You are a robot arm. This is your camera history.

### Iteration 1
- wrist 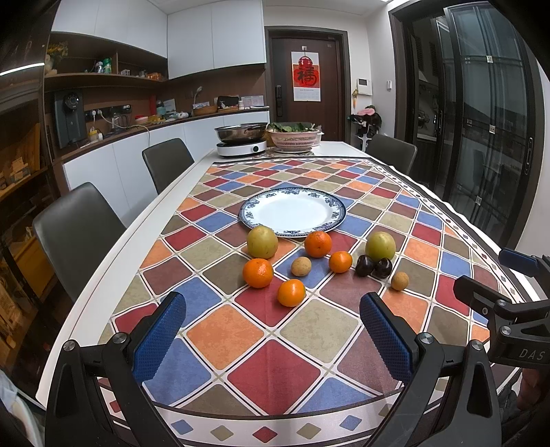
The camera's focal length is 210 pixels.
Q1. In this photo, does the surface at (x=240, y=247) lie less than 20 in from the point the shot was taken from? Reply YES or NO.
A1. YES

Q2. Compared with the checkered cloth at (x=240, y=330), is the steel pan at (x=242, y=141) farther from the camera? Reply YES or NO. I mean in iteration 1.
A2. YES


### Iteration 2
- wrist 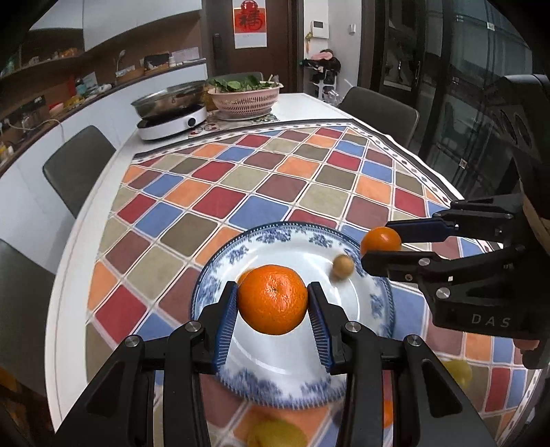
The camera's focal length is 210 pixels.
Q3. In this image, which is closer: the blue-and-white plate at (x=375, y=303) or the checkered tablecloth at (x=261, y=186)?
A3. the blue-and-white plate

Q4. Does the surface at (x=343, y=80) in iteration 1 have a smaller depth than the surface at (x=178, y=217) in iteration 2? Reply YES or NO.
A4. NO

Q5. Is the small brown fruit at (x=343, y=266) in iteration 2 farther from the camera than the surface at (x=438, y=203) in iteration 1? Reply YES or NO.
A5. NO


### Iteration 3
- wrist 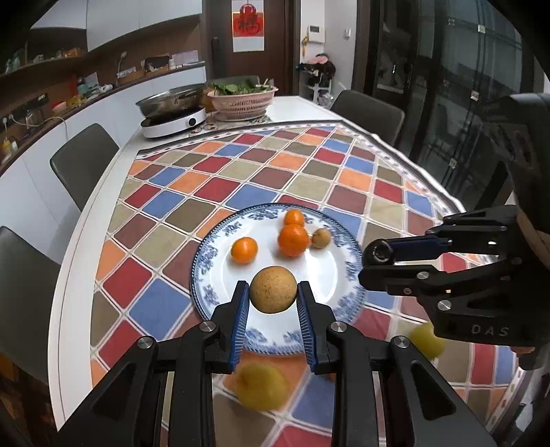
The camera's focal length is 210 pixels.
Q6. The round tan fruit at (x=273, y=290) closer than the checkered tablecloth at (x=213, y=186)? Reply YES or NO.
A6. YES

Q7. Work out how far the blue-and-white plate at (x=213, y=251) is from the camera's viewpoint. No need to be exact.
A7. ~11 in

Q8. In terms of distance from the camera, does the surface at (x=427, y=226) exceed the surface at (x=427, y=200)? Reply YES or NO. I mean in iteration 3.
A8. NO

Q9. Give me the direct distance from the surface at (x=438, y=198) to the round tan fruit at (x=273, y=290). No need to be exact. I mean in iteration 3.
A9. ~19 in

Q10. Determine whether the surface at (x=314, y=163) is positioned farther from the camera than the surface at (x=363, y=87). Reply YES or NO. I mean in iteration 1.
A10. NO

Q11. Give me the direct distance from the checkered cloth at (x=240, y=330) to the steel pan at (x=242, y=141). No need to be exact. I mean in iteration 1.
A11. ~35 in

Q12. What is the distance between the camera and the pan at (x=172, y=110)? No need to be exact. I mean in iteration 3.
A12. ~21 in

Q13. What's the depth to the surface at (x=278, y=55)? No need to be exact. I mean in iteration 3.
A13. ~66 in

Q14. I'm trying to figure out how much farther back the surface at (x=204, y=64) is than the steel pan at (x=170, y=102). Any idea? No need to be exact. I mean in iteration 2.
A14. ~29 in

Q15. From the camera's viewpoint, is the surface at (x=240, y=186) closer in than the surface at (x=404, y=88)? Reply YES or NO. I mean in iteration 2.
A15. YES

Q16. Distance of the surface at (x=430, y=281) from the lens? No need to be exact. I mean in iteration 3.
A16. ~3 in

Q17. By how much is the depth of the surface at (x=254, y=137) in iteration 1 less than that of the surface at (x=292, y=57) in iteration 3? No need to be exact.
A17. 29 in

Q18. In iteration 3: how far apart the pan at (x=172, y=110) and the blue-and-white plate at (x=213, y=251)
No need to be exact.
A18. ~22 in

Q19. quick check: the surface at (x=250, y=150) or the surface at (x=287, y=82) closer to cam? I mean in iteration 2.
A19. the surface at (x=250, y=150)

